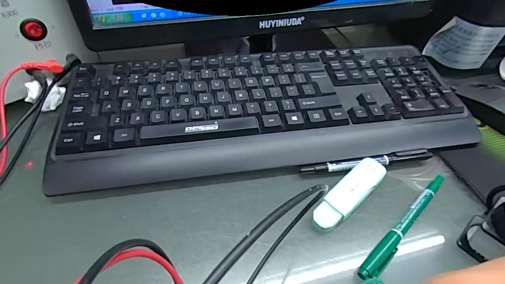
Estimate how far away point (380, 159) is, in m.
0.276
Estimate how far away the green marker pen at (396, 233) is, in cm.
24.1
